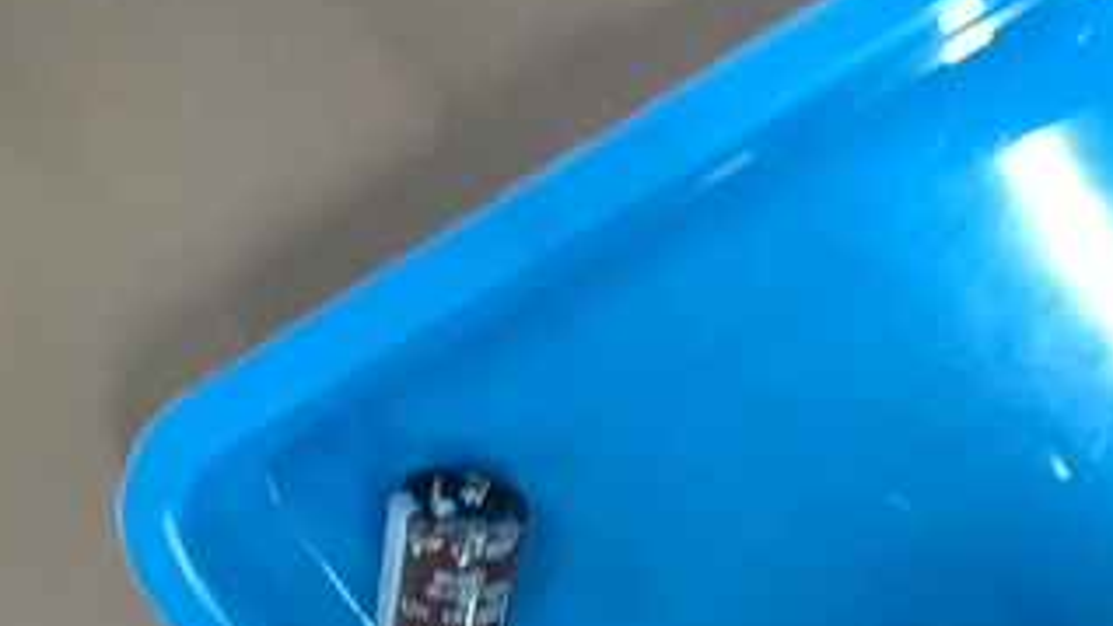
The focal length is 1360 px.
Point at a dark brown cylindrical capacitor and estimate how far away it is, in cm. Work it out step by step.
Pixel: (453, 515)
Opposite edges: (382, 579), (510, 598)
Span in the image = √((510 - 382)² + (598 - 579)²) = 129 px
Actual span ≈ 2.7 cm
Depth = focal length × actual span / span in the image = 1360 × 2.7 / 129 = 28.5 cm
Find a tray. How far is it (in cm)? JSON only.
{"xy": [1027, 382], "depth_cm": 28.6}
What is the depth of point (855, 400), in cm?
29.2
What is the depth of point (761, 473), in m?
0.30
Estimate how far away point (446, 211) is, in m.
0.29
